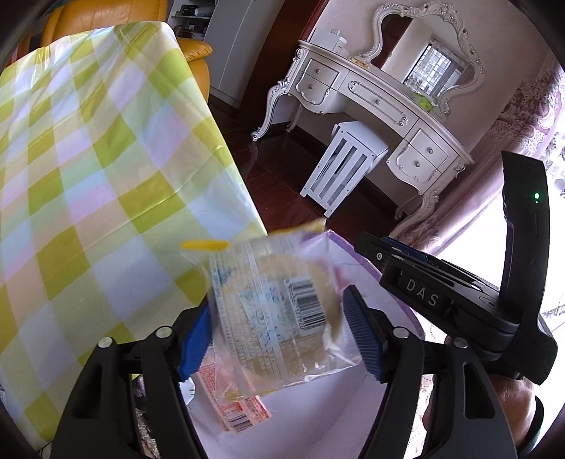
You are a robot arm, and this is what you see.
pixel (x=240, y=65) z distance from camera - 140.1 centimeters
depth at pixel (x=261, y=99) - 134.1 centimeters
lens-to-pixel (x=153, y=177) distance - 19.8 centimeters
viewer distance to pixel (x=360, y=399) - 25.8 centimeters
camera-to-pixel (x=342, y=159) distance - 101.3 centimeters
